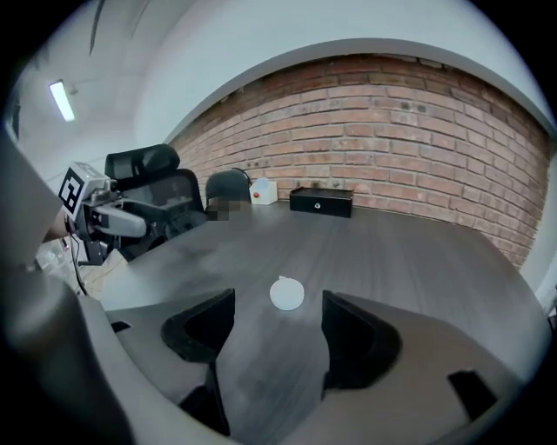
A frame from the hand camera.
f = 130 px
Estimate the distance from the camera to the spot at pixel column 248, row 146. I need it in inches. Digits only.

27.3

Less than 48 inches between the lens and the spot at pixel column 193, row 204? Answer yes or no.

Yes.

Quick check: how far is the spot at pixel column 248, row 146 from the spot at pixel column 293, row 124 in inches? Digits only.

11.7

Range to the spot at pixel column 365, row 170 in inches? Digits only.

18.3

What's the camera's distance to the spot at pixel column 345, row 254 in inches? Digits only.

10.6

